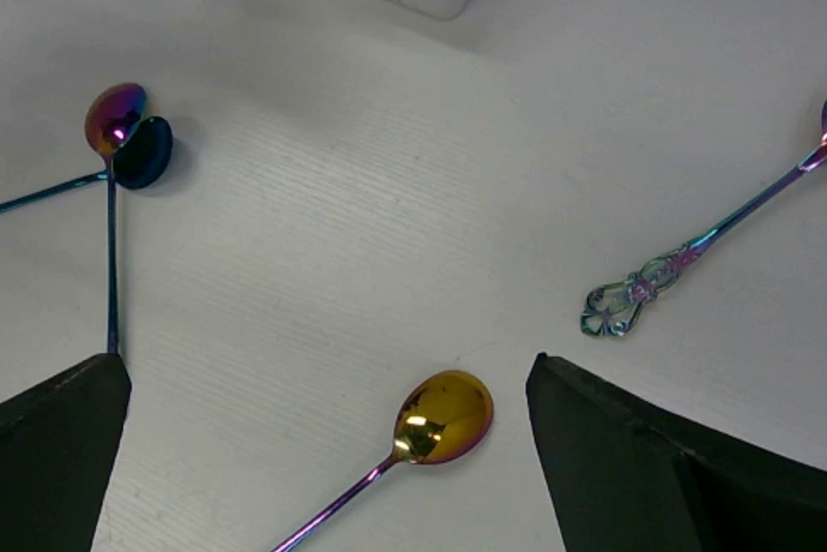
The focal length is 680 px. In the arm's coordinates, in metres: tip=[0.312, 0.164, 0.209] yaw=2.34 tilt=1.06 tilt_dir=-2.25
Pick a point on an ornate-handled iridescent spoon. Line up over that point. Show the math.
Ornate-handled iridescent spoon: at (615, 304)
Spot straight below the gripper: (412, 389)
Gap right in the picture ≈ 0.100 m
Gap up in the picture ≈ 0.041 m
Picture right, in the arm's axes = (cos(yaw), sin(yaw)) = (cos(2.34), sin(2.34)) = (-0.696, 0.718)
Picture up, in the arm's axes = (-sin(yaw), cos(yaw)) = (-0.718, -0.696)
Move = gap right × picture right + gap up × picture up = 0.100 × (-0.696, 0.718) + 0.041 × (-0.718, -0.696) = (-0.099, 0.043) m
Target = tip + move = (0.312, 0.164) + (-0.099, 0.043) = (0.213, 0.207) m
Length of the move = √((-0.099)² + 0.043²) = 0.108 m
Lined up to begin with (within 0.02 m)? 0.108 ≥ 0.02, so no
